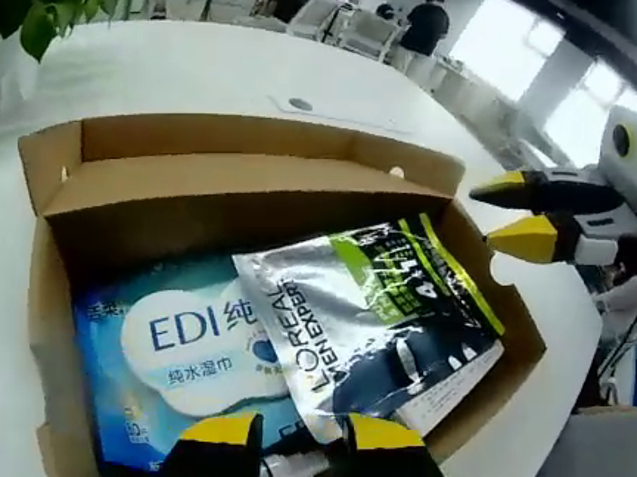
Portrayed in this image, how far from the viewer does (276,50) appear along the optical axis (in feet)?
2.19

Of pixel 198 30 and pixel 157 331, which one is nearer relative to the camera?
pixel 157 331

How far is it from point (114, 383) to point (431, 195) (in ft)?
0.82

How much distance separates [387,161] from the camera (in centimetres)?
32.7

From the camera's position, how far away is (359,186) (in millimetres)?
204

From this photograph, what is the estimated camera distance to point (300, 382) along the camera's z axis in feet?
0.44

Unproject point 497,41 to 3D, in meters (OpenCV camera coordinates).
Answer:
(2.781, -3.143, 3.520)

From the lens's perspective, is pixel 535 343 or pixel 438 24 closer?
pixel 535 343

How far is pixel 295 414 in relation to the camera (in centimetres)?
13.8

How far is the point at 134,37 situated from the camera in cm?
50.0

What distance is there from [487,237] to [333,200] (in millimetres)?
103

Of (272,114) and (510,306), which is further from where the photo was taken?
(272,114)

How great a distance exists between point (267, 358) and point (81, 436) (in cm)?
9.9

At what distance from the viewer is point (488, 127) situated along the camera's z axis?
3918 millimetres

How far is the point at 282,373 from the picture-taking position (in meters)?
0.14

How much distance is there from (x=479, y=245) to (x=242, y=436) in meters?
0.23

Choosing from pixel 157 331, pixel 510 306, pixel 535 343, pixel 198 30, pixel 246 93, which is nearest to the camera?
pixel 157 331

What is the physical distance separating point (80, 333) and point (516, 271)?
53.4 centimetres

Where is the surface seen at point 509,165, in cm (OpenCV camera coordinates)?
(152.8, -62.3, 211.5)

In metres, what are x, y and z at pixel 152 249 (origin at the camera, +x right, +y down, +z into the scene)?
(-0.087, 0.004, 0.148)

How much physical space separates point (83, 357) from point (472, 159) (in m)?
0.80

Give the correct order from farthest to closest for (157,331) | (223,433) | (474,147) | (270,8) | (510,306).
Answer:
(270,8)
(474,147)
(510,306)
(157,331)
(223,433)

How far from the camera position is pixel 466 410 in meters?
0.15
